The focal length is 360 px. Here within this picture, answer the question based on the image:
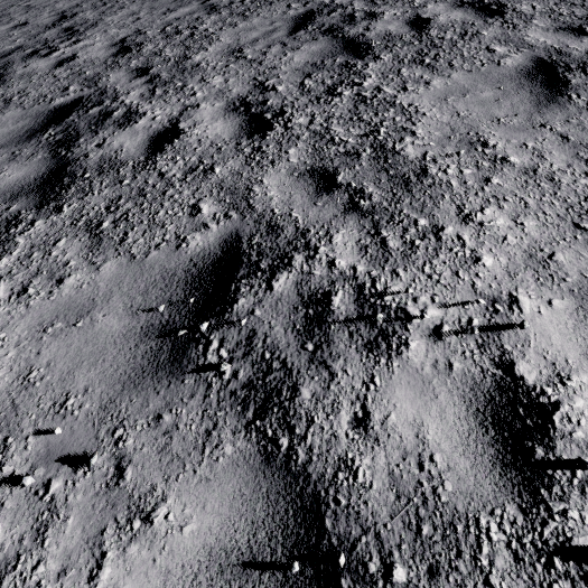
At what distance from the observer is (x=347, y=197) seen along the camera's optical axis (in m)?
2.90

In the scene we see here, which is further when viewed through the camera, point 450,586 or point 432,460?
point 432,460

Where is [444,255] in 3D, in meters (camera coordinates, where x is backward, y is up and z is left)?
(-2.39, 0.26, -1.03)

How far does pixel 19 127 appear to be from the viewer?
4805 millimetres

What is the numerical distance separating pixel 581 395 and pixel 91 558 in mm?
2433

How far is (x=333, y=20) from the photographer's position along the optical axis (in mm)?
5798

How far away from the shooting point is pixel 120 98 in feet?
16.2

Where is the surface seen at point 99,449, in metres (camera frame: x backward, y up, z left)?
(-1.90, -0.81, 1.00)

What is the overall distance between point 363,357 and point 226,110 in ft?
11.6

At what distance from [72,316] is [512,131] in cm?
390

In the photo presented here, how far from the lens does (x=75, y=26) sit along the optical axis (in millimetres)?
7966

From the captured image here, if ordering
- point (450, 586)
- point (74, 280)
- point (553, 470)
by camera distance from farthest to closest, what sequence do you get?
point (74, 280)
point (553, 470)
point (450, 586)

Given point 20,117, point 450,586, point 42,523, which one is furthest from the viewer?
point 20,117

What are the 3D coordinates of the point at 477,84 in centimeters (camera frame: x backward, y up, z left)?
(-380, 225, -199)

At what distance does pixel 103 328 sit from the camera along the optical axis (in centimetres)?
241

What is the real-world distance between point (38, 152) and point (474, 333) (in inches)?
191

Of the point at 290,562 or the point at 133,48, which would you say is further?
the point at 133,48

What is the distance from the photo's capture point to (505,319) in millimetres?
2035

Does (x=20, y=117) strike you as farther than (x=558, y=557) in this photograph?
Yes

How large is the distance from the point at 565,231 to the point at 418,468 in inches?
77.4

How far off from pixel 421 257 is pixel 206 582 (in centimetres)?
212

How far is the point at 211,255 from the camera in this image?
270 centimetres

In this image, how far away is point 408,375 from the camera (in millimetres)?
1908
